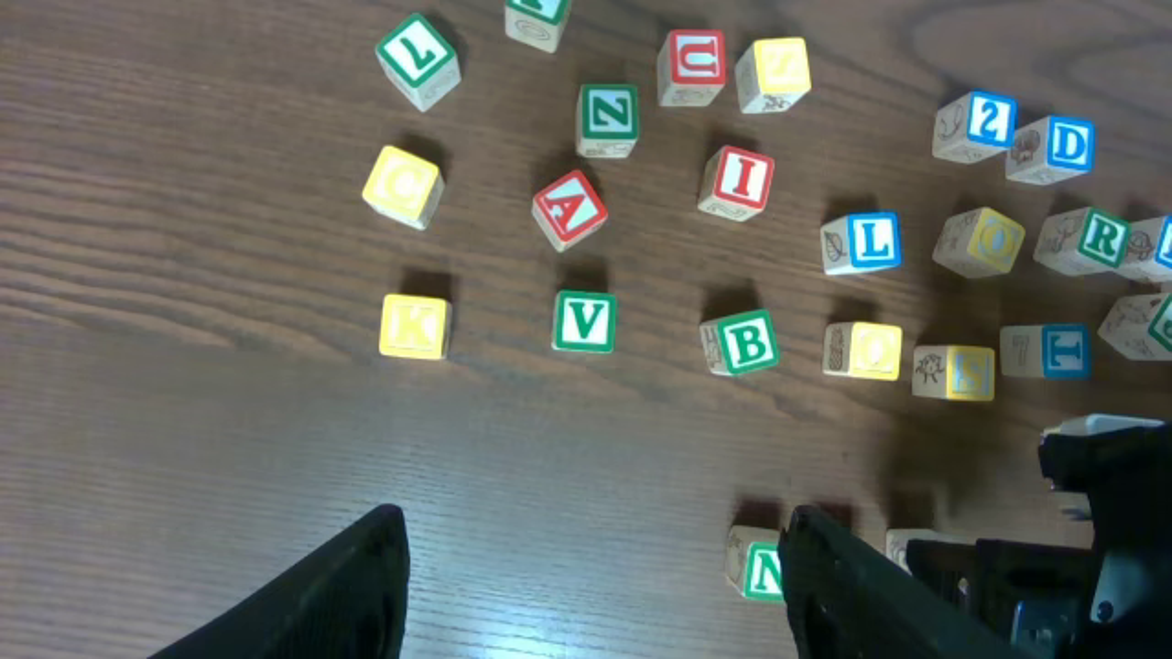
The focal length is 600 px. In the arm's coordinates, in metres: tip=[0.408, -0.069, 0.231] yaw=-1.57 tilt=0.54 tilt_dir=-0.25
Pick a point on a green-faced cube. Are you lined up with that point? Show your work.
Green-faced cube: pixel (608, 101)
Going straight down, the gripper lands at: (524, 416)
Offset right in the picture ~ 0.040 m
Offset up in the picture ~ 0.167 m
Picture right, in the arm's axes = (cos(yaw), sin(yaw)) = (cos(-1.57), sin(-1.57)) = (0.001, -1.000)
Picture up, in the arm's axes = (-sin(yaw), cos(yaw)) = (1.000, 0.001)
Move = offset right * picture right + offset up * picture up = 0.040 * (0.001, -1.000) + 0.167 * (1.000, 0.001) = (0.167, -0.040) m
New position = tip + move = (0.408, -0.069) + (0.167, -0.040) = (0.575, -0.109) m
Length of the move = sqrt(0.167**2 + (-0.040)**2) = 0.172 m
Lined up (within 0.02 m)? 0.172 >= 0.02, so no
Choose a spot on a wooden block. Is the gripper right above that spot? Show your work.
Wooden block: pixel (775, 63)
Going straight down, the gripper lands at: (524, 416)
Offset right in the picture ~ 0.131 m
Offset up in the picture ~ 0.194 m
Picture right, in the arm's axes = (cos(yaw), sin(yaw)) = (cos(-1.57), sin(-1.57)) = (0.001, -1.000)
Picture up, in the arm's axes = (-sin(yaw), cos(yaw)) = (1.000, 0.001)
Move = offset right * picture right + offset up * picture up = 0.131 * (0.001, -1.000) + 0.194 * (1.000, 0.001) = (0.194, -0.131) m
New position = tip + move = (0.408, -0.069) + (0.194, -0.131) = (0.602, -0.200) m
Length of the move = sqrt(0.194**2 + (-0.131)**2) = 0.234 m
Lined up (within 0.02 m)? 0.234 >= 0.02, so no
